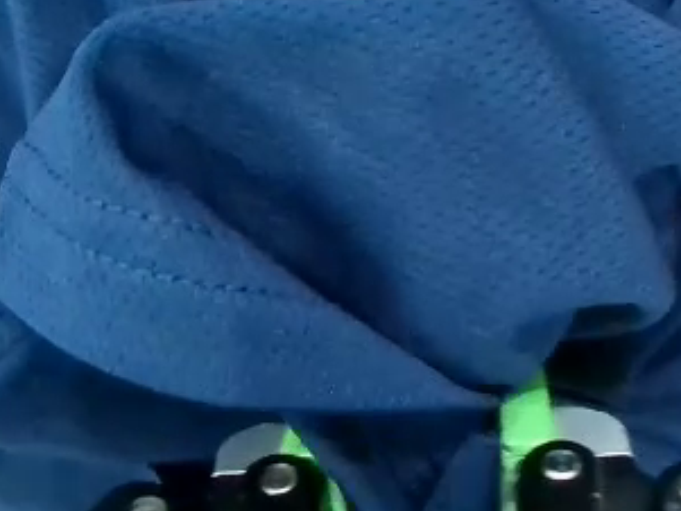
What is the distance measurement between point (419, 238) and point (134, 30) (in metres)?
0.04

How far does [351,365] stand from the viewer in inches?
4.22

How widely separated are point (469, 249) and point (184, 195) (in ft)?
0.12

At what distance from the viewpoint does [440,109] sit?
0.315ft

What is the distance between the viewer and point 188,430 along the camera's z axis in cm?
13.7

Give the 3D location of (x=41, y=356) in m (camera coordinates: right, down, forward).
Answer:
(-0.051, 0.017, 0.134)

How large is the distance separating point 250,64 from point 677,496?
0.07 meters

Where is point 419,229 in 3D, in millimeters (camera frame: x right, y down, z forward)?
(10, -3, 103)

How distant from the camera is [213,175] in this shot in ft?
0.34

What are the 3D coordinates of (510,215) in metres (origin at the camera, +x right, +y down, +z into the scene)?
(0.021, -0.005, 0.100)

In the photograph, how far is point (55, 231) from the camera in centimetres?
10.0

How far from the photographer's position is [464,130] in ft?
0.32

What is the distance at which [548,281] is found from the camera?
0.339ft

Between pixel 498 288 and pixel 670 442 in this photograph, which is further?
pixel 670 442

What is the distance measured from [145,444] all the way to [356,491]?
0.134 ft

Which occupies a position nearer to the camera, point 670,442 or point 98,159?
point 98,159

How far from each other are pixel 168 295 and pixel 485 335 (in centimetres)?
4.2

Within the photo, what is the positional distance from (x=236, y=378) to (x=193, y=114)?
34mm

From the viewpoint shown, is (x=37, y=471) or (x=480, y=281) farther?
(x=37, y=471)

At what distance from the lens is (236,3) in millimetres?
92

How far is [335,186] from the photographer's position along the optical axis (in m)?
0.10
